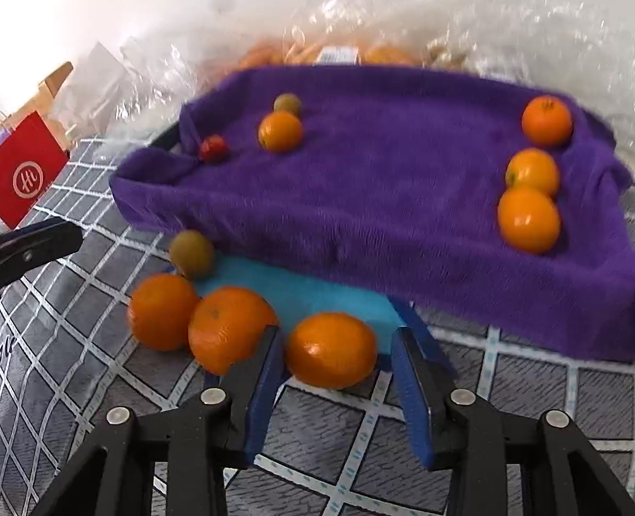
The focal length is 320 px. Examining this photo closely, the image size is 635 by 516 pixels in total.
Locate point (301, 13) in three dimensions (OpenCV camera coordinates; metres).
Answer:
(-0.025, -0.309, 0.326)

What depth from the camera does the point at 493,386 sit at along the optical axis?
0.11 m

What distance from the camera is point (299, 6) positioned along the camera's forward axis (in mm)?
365

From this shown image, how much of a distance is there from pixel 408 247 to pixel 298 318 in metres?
0.06

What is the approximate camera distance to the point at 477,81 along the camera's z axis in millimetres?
224

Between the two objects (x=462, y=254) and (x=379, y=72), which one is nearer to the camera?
(x=462, y=254)

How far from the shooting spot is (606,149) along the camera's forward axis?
0.438ft

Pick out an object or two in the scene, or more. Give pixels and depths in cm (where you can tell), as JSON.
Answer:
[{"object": "greenish-brown fruit", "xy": [288, 103], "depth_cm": 25.9}, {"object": "small red fruit", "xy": [214, 148], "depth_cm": 23.5}, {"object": "brownish fruit", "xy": [192, 253], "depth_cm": 16.6}, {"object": "purple towel", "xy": [384, 190], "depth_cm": 18.9}, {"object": "red paper bag", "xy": [21, 171]}, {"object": "blue sheet", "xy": [310, 295], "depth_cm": 15.7}]

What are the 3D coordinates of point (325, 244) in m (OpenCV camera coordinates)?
(0.003, -0.006, 0.143)

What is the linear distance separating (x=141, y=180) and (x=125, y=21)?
0.60 m

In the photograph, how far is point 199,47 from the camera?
335 millimetres

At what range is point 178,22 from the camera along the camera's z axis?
17.71 inches

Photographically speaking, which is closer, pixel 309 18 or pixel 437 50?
pixel 437 50

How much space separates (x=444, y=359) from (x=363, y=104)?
232 mm

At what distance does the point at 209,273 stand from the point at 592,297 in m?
0.19

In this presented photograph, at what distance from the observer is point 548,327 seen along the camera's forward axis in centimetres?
11.1

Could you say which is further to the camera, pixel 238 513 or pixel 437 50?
pixel 437 50

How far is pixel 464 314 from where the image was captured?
5.16 inches
